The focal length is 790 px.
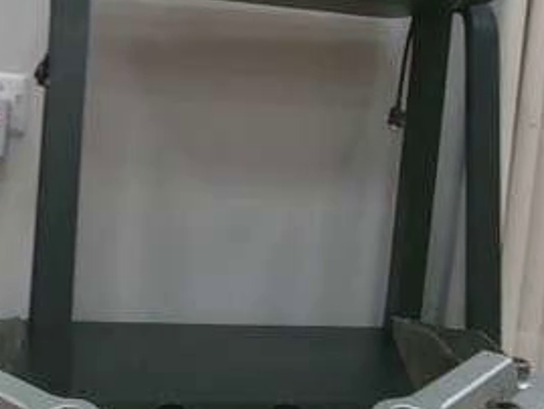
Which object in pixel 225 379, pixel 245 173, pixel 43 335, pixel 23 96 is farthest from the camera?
pixel 245 173

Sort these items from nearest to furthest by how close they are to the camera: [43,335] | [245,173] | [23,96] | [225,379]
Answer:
[43,335] → [225,379] → [23,96] → [245,173]

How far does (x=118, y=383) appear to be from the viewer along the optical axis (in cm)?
92.3

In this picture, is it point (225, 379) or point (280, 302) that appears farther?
point (280, 302)

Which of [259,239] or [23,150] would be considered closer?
[23,150]

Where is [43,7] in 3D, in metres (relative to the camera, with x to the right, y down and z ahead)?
(-0.325, -0.281, 1.080)

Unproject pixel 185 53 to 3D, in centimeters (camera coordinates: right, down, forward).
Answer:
(-12.9, -22.2, 114.7)

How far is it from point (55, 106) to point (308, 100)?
18.88 inches

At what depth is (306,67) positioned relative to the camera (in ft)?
3.948

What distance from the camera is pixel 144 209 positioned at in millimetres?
1169

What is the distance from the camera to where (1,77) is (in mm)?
1074

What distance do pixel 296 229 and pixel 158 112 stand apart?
0.923 feet

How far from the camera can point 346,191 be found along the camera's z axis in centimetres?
125.4

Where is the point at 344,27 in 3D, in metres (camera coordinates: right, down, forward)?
(0.109, -0.270, 1.212)

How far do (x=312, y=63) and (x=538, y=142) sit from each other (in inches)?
13.34

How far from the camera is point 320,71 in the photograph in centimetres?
121.1

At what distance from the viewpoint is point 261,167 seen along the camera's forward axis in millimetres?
1209

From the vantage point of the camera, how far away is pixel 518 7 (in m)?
1.135

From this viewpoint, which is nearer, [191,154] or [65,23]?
[65,23]

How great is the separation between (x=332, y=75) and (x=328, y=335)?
1.287 ft

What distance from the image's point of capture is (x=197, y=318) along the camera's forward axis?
1217mm

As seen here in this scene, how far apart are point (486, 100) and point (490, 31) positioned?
0.088 metres

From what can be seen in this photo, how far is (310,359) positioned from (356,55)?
1.509 ft
